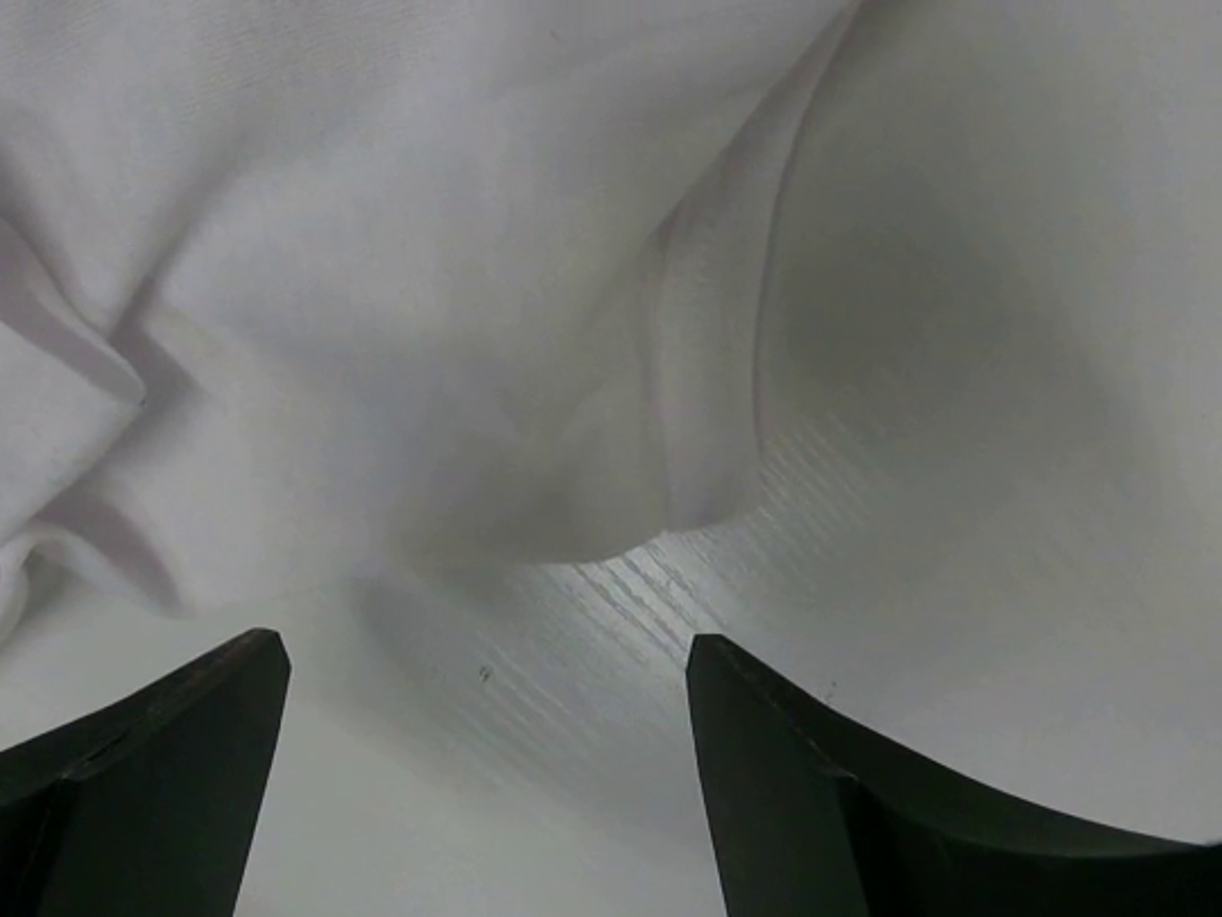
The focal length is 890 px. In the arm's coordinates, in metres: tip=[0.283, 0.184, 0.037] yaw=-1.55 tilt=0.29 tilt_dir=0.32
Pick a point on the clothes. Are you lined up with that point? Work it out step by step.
Clothes: at (340, 272)
Spot straight below the gripper: (500, 563)
Offset right in the image ≈ -0.024 m
Offset up in the image ≈ 0.056 m
Image right, in the arm's axes = (cos(yaw), sin(yaw)) = (cos(-1.55), sin(-1.55)) = (0.021, -1.000)
Image up, in the arm's axes = (-sin(yaw), cos(yaw)) = (1.000, 0.021)
Move = offset right * image right + offset up * image up = -0.024 * (0.021, -1.000) + 0.056 * (1.000, 0.021) = (0.055, 0.025) m
Goal = tip + move = (0.283, 0.184) + (0.055, 0.025) = (0.338, 0.209) m
Distance to move = sqrt(0.055^2 + 0.025^2) = 0.060 m
Lined up (within 0.02 m)? 0.060 >= 0.02, so no
